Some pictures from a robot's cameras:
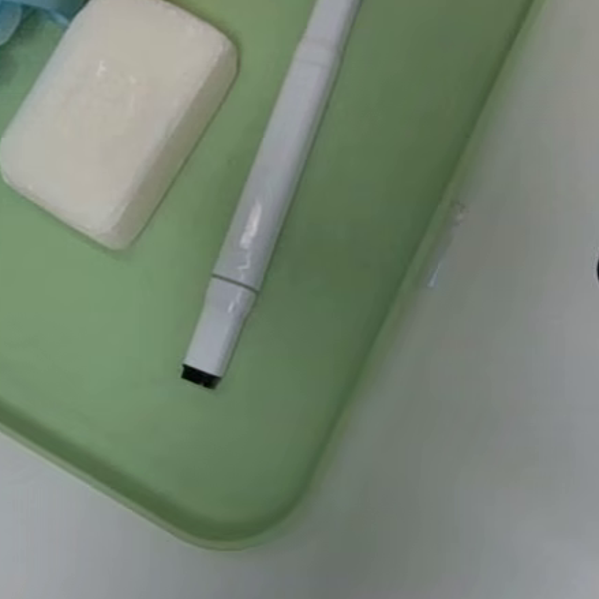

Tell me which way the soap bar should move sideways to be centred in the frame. right
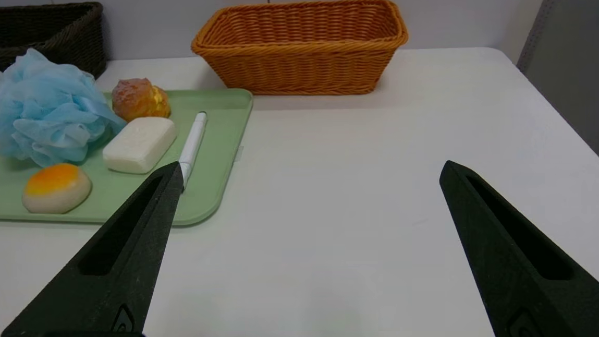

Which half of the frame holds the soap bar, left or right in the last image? left
